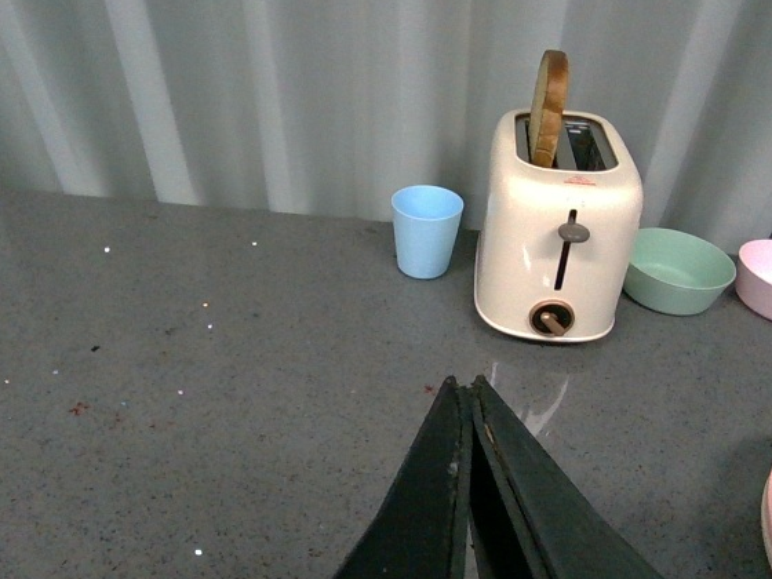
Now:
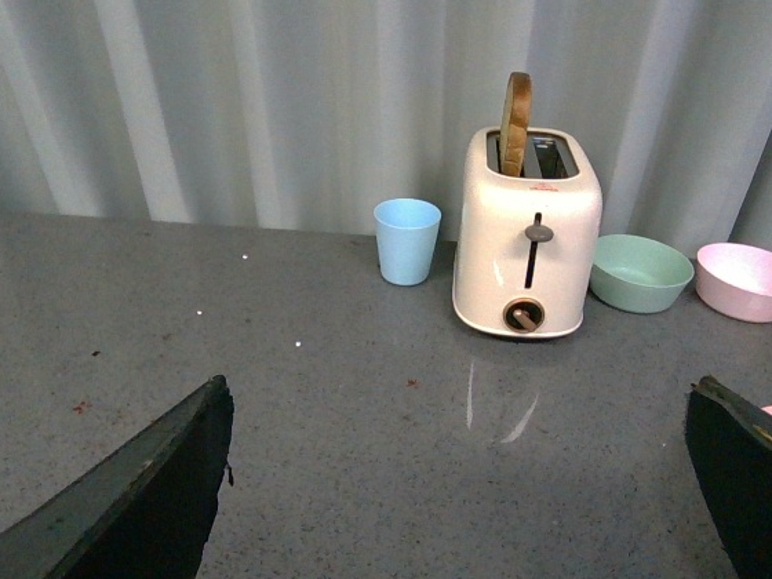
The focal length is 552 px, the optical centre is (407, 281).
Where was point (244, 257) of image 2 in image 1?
[253, 243]
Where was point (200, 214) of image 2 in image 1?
[208, 196]
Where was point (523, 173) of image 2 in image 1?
[555, 162]
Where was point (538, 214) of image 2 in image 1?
[573, 211]
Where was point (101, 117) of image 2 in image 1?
[104, 92]
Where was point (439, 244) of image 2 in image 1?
[460, 235]
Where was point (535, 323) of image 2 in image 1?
[564, 327]
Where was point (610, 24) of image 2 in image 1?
out of view
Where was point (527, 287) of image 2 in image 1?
[557, 289]
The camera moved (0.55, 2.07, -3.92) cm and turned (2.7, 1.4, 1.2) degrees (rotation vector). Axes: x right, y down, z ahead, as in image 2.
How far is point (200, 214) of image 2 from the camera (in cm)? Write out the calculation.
Match in image 1: (208, 196)
Lens distortion: small
With the camera's turn undone = (208, 196) rotated by (-2.7, -1.4, -1.2) degrees = (192, 226)
Parallax in y = 226 - 214 = 12 px
Pixels from centre = 226 - 281 = -55 px
Depth = (focal length × move down - pixels from centre × move ahead) / parallax = (552 × 2.07 - (-55) × (-3.92)) / 12 = (1142.64 - 215.6) / 12 = 927.04 / 12 = 77.3 cm
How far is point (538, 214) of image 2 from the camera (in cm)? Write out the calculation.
Match in image 1: (573, 211)
Lens distortion: small
With the camera's turn undone = (573, 211) rotated by (-2.7, -1.4, -1.2) degrees = (556, 234)
Parallax in y = 234 - 214 = 20 px
Pixels from centre = 234 - 281 = -47 px
Depth = (focal length × move down - pixels from centre × move ahead) / parallax = (552 × 2.07 - (-47) × (-3.92)) / 20 = (1142.64 - 184.24) / 20 = 958.4 / 20 = 47.9 cm
